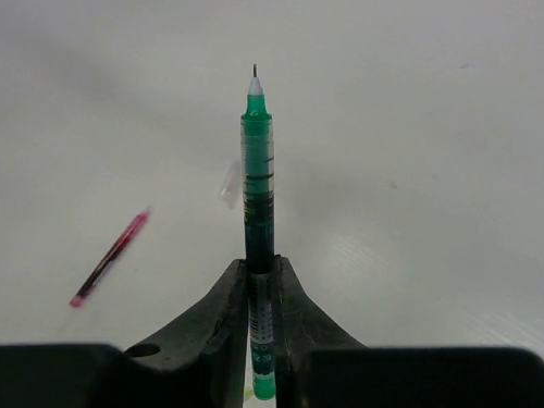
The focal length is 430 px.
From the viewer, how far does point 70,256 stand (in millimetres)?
437

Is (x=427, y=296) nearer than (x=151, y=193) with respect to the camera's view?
Yes

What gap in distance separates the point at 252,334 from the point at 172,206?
0.912 ft

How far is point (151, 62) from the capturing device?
47.4 cm

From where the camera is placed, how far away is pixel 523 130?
1.062ft

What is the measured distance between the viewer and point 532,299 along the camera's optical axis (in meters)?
0.29

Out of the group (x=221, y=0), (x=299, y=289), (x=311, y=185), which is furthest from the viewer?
(x=221, y=0)

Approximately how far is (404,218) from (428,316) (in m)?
0.08

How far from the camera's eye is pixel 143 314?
15.26 inches

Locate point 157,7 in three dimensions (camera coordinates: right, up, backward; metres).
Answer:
(-0.132, 0.227, -0.498)

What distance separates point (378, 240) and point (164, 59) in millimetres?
304

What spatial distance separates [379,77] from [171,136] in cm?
20.8

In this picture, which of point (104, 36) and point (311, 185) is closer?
point (311, 185)

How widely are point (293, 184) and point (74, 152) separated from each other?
0.854ft

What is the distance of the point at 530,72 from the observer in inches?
13.18

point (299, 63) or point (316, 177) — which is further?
point (299, 63)

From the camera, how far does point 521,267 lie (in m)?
0.30

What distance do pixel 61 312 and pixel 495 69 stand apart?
450 millimetres

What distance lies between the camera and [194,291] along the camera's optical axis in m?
0.38

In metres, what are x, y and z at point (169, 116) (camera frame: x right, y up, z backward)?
(-0.105, 0.089, -0.444)

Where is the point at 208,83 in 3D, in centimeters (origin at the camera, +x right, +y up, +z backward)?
(-6.5, 12.2, -43.9)

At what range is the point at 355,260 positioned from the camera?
13.28 inches

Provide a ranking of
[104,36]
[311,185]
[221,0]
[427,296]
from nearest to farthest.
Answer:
[427,296] < [311,185] < [221,0] < [104,36]
